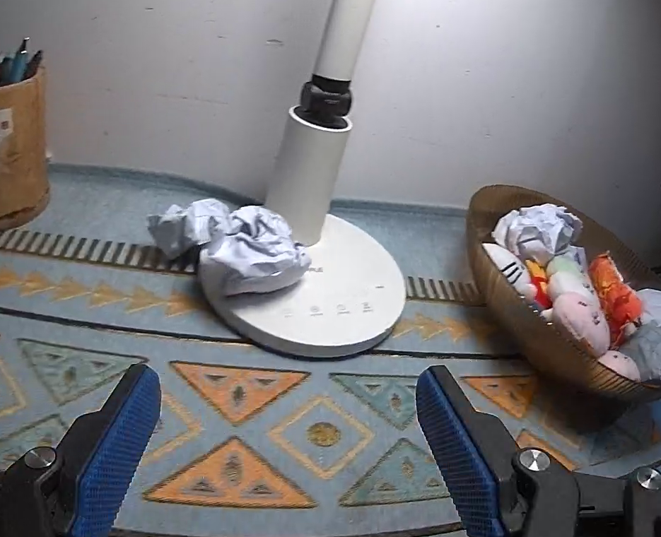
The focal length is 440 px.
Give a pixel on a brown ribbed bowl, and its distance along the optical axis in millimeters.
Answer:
[536,343], 269 millimeters

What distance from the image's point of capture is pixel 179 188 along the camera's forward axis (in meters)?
0.376

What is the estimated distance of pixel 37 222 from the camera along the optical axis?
0.297 meters

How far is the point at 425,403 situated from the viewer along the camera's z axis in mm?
113

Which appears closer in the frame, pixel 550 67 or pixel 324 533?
pixel 324 533

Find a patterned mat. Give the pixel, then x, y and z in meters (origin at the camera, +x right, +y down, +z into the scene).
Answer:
[233,463], at (-0.049, 0.103, 0.207)

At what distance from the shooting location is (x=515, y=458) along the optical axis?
7.6cm

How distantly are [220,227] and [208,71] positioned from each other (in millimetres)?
152

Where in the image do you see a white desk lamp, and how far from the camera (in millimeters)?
[325, 280], 318 millimeters

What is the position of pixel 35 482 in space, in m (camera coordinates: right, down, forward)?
(-0.053, 0.041, 0.059)

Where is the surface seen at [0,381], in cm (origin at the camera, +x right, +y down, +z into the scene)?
(-18.6, 6.7, 18.9)

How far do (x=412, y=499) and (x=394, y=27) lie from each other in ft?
1.117

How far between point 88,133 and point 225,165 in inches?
5.18

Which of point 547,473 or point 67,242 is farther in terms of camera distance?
point 67,242

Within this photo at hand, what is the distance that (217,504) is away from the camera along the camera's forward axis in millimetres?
187

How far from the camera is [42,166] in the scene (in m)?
0.288

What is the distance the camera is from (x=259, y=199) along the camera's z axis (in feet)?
1.306

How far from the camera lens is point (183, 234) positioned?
28.8 centimetres

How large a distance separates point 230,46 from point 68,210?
19.4 cm

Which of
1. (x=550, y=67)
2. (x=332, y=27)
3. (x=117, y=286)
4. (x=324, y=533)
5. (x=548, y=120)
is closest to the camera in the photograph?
(x=324, y=533)
